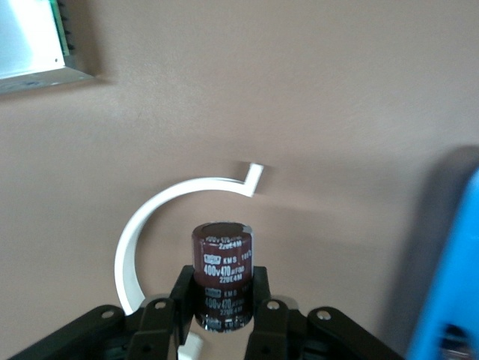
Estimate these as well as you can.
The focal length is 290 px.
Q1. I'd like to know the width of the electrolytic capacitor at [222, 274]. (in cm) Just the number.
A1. 2.8

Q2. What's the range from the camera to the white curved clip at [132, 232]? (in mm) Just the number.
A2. 231

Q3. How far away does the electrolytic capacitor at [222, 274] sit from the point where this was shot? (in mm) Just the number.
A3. 129

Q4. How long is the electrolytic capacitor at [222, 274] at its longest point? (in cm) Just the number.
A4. 5.1

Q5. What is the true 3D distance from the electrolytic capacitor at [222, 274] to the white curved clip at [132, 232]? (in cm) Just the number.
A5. 12.9

